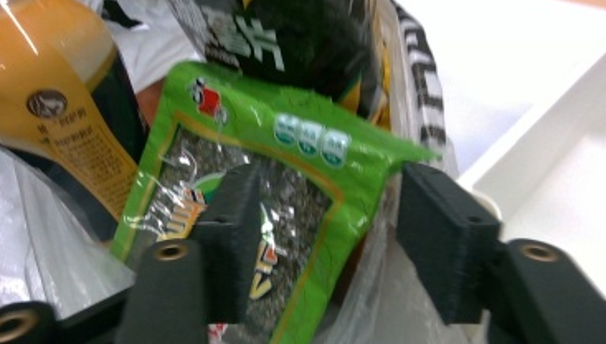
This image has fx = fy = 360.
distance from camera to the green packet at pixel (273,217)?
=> 12.8 cm
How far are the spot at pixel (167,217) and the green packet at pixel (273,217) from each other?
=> 5.1 cm
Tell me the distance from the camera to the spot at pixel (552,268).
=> 6.1 cm
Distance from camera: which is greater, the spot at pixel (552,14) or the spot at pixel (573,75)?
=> The spot at pixel (552,14)
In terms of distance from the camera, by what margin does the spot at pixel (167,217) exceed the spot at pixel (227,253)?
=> 7.6 cm
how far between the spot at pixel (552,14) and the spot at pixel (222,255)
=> 39.2 cm
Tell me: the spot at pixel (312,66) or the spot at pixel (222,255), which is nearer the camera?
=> The spot at pixel (222,255)
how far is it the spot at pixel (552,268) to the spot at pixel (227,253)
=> 5.9 cm
